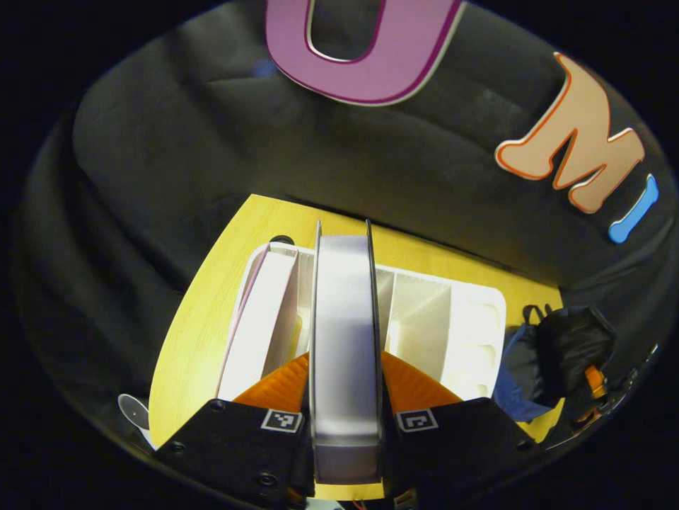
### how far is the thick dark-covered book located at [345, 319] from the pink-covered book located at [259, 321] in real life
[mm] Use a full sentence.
A straight line from the pink-covered book located at [259, 321] to the thick dark-covered book located at [345, 319] would be 64 mm long.

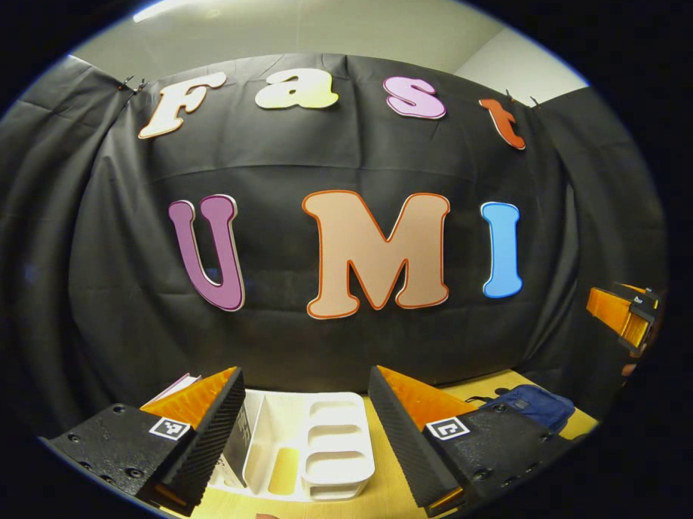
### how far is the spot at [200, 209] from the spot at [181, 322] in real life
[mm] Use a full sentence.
A straight line from the spot at [181, 322] to the spot at [200, 209] would be 352 mm long.

